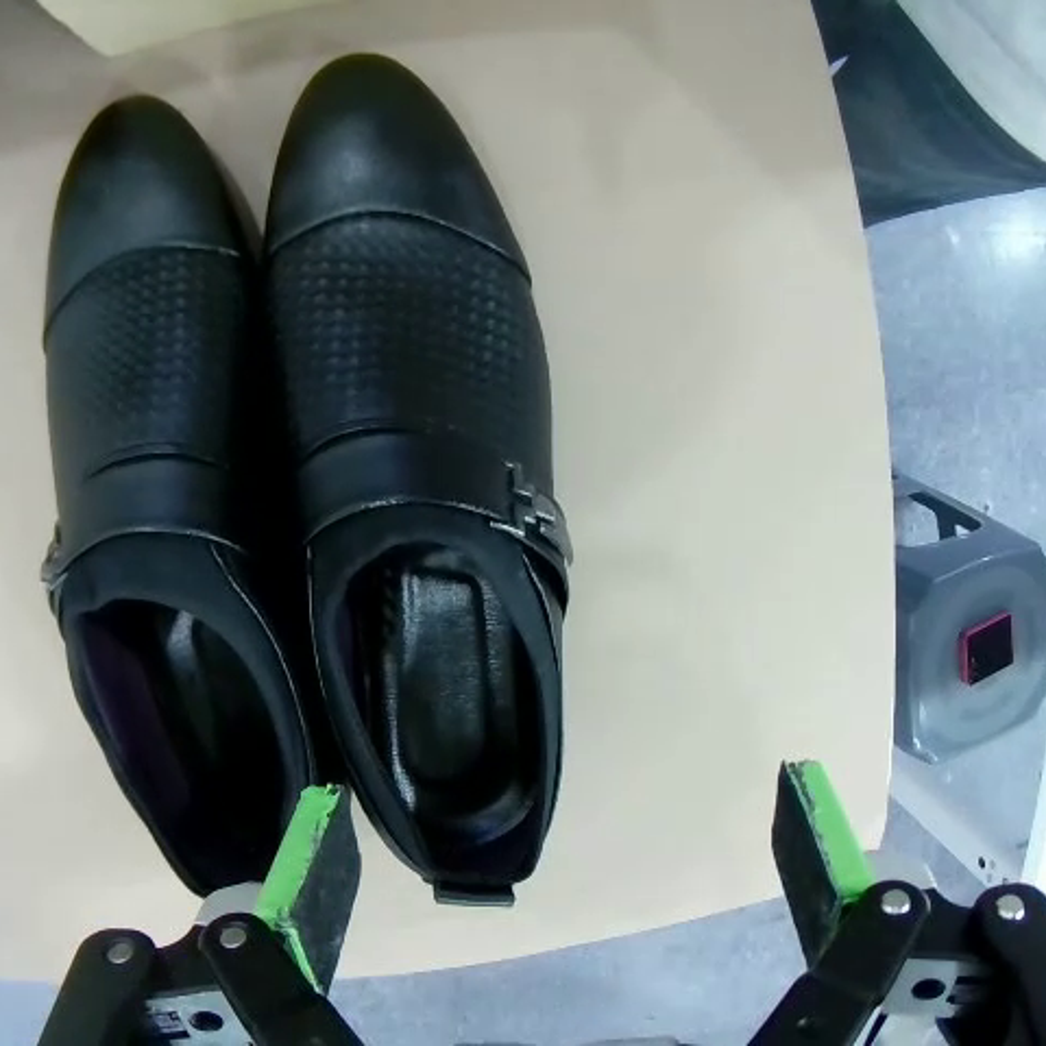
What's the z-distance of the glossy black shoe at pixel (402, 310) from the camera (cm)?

21.6 centimetres

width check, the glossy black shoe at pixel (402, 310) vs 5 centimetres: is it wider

yep

